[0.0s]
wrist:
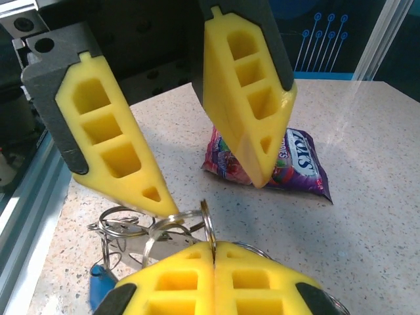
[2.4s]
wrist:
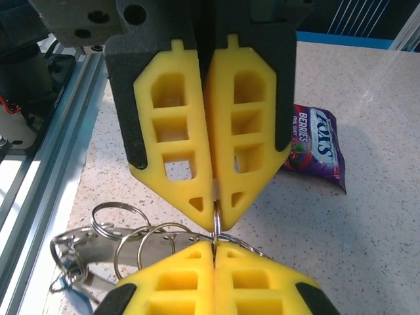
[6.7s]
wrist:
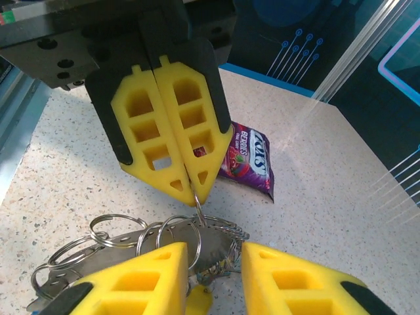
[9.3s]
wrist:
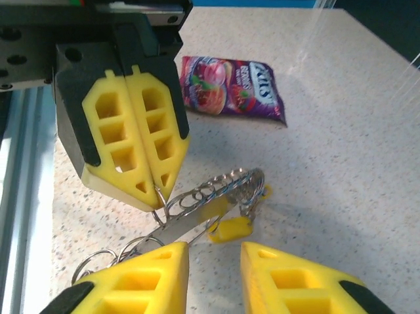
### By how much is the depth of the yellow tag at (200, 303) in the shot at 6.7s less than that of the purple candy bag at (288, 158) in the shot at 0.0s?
10 cm

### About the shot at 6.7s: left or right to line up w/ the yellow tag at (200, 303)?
Left

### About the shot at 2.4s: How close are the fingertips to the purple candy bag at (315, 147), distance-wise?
26 cm

